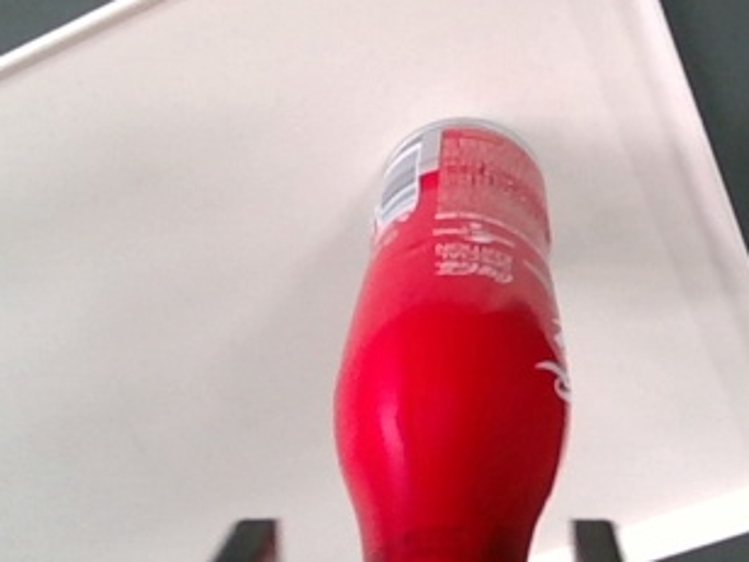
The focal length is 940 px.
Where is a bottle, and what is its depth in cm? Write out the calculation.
Location: (451, 390)
Endpoints: (341, 462), (558, 462)
Span in pixels = 558 - 341 = 217 px
Physical span: about 3.7 cm
Distance from the camera = focal length * physical span / span in pixels = 940 * 3.7 / 217 = 16.0 cm
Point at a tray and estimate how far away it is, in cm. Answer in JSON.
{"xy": [13, 334], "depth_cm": 31.5}
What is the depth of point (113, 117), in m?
0.280
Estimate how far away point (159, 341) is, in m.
0.317
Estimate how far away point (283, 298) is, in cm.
30.9
